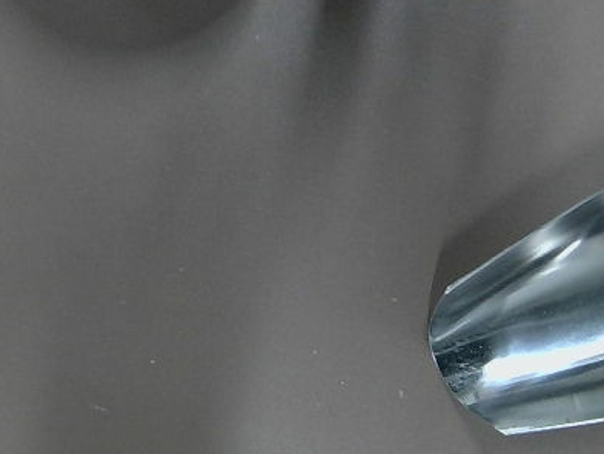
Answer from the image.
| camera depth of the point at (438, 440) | 13 in |
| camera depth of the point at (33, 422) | 13 in |
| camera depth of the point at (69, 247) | 13 in |
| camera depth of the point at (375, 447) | 13 in |
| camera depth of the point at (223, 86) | 13 in |
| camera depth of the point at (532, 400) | 12 in |
